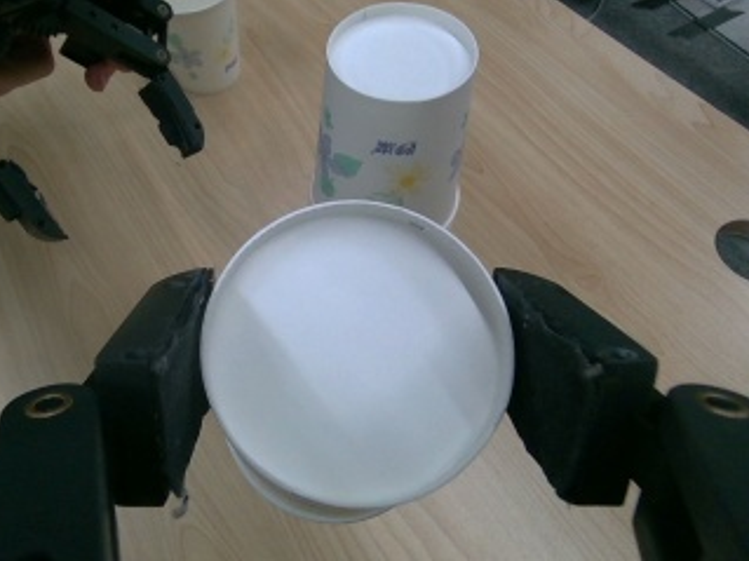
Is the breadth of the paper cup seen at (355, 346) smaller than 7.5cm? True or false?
true
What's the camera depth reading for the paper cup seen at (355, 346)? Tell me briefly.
Roughly 9cm from the viewpoint.
